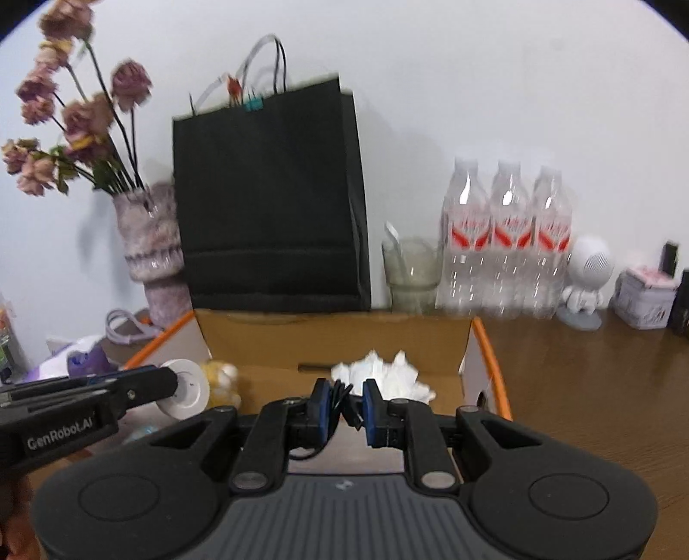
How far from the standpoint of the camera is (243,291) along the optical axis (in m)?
0.425

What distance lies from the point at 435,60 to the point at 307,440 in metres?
0.479

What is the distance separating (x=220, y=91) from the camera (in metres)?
0.372

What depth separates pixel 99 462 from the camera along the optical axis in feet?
0.161

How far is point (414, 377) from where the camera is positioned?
0.972 ft

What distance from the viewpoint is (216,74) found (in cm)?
38.7

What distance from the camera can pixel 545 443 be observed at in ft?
0.208

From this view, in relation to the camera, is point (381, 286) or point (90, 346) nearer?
point (90, 346)

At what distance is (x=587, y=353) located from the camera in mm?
331

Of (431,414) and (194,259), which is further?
(194,259)

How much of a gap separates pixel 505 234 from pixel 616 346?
233 millimetres

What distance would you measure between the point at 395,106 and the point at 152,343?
43.1 cm

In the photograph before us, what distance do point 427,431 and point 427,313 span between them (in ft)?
1.257

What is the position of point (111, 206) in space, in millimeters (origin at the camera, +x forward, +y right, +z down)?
(534, -512, -229)

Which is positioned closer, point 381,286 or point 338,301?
point 338,301

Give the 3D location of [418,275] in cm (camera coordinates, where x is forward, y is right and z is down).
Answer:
(44.7, 10.4, -5.1)

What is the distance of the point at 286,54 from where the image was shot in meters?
0.361

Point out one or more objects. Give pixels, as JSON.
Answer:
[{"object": "black tangled cable", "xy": [342, 399]}]
